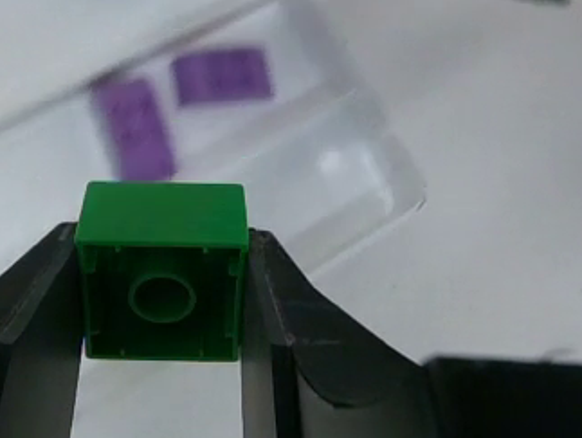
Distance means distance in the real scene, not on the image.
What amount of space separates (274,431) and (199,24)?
401 mm

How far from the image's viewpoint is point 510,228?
504 millimetres

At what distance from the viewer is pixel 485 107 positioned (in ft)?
1.691

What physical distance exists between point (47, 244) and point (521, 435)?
0.107 metres

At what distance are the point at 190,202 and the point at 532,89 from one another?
44.8 cm

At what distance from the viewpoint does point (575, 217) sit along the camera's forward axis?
525 millimetres

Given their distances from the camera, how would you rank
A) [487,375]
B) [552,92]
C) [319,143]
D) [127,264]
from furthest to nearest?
[552,92] → [319,143] → [127,264] → [487,375]

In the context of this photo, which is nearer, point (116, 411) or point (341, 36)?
point (116, 411)

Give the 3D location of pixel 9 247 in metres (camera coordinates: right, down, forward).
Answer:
(-0.157, 0.017, 0.381)

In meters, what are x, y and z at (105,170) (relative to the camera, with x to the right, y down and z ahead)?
(-0.110, -0.029, 0.409)

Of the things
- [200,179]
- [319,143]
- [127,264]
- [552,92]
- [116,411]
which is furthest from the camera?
[552,92]

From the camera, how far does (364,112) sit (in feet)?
1.561

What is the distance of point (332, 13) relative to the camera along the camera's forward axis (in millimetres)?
486

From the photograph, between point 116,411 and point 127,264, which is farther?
point 116,411

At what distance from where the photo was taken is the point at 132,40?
428mm

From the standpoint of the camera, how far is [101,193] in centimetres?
13.8

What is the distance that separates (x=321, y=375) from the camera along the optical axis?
0.075m

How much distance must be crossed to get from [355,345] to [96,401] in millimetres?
331

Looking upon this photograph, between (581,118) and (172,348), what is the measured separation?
1.550 ft

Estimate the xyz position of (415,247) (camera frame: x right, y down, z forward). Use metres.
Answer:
(0.078, 0.018, 0.476)

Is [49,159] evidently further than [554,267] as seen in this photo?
No

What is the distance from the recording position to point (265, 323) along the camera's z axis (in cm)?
9.5

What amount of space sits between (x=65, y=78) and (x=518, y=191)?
1.028 ft
